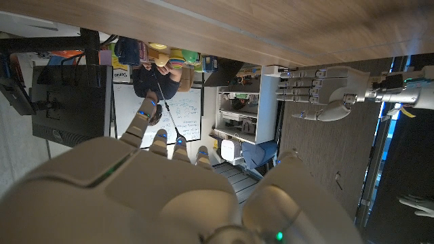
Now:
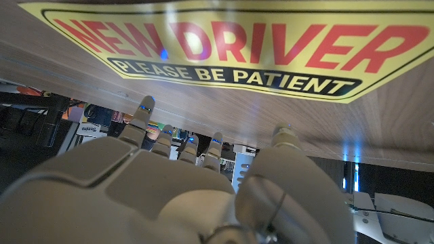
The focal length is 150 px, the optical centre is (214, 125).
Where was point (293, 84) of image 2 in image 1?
out of view
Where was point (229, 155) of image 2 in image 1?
[252, 89]
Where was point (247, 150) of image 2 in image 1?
[279, 70]
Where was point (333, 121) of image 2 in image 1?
out of view
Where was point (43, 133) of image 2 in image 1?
[90, 75]
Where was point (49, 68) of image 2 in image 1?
out of view
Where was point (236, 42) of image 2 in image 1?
out of view
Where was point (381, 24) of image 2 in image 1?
out of view
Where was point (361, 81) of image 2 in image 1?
out of view
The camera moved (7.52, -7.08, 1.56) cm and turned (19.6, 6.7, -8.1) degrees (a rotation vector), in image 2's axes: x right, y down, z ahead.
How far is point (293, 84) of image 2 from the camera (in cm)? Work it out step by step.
Match in image 1: out of view, so can't triangulate
Estimated depth ≈ 13.9 cm
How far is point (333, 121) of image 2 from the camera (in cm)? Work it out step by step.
Match in image 1: out of view, so can't triangulate
Estimated depth ≈ 21.6 cm
